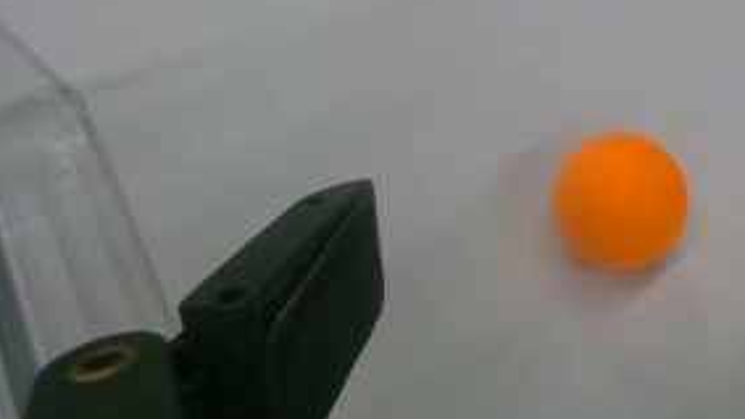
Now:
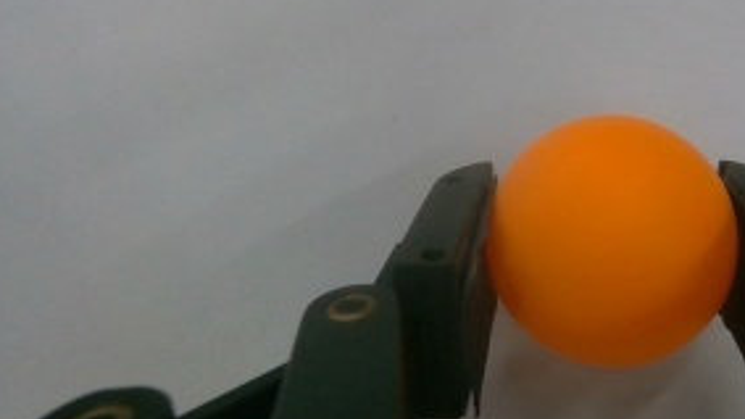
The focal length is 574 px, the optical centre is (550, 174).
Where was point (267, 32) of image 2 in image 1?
[389, 67]
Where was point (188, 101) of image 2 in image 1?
[341, 112]
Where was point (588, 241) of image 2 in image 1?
[617, 194]
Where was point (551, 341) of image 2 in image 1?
[593, 256]
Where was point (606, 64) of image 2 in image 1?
[619, 91]
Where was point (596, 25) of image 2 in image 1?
[612, 64]
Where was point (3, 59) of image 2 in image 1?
[219, 83]
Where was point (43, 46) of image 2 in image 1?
[243, 74]
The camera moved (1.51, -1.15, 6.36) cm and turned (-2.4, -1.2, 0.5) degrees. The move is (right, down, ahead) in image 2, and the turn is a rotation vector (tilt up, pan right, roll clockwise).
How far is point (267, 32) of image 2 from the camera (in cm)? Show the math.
In image 1: (389, 67)
Lens distortion: small
Corrected for the turn = (389, 67) rotated by (2.4, 1.2, -0.5) degrees = (400, 44)
Shift in x = 400 − 267 = 133 px
Pixels from centre = 400 − 550 = -150 px
Depth = (focal length × move right − pixels from centre × move ahead) / shift = (574 × 1.51 − (-150) × 6.36) / 133 = (866.74 − (-954)) / 133 = 1820.74 / 133 = 13.7 cm
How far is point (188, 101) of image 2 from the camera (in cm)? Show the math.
In image 1: (341, 112)
Lens distortion: small
Corrected for the turn = (341, 112) rotated by (2.4, 1.2, -0.5) degrees = (353, 90)
Shift in x = 353 − 188 = 165 px
Pixels from centre = 353 − 550 = -197 px
Depth = (focal length × move right − pixels from centre × move ahead) / shift = (574 × 1.51 − (-197) × 6.36) / 165 = (866.74 − (-1252.92)) / 165 = 2119.66 / 165 = 12.8 cm
